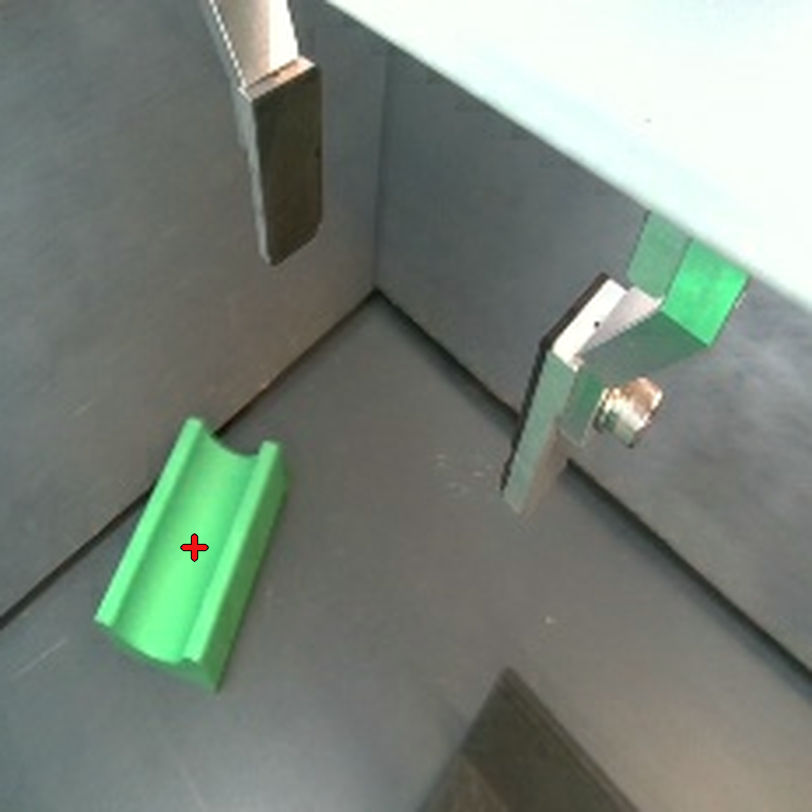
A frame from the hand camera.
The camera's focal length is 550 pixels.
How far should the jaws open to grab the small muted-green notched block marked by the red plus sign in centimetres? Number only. 6.5
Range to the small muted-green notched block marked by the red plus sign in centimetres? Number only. 30.4
